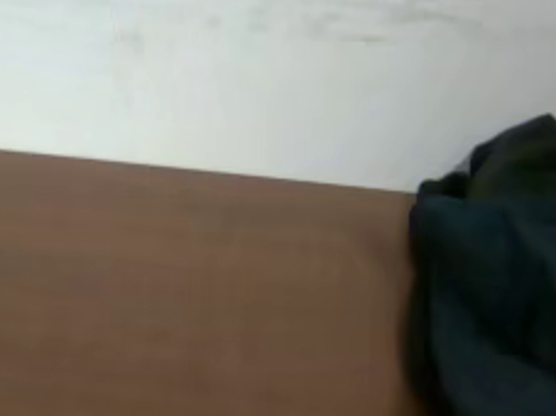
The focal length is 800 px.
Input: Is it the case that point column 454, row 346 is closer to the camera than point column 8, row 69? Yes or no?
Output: yes
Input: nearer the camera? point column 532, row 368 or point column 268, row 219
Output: point column 532, row 368
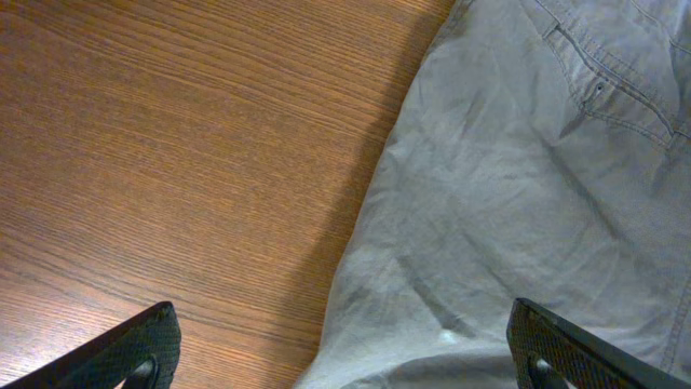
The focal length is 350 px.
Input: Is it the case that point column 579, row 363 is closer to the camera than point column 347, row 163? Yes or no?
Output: yes
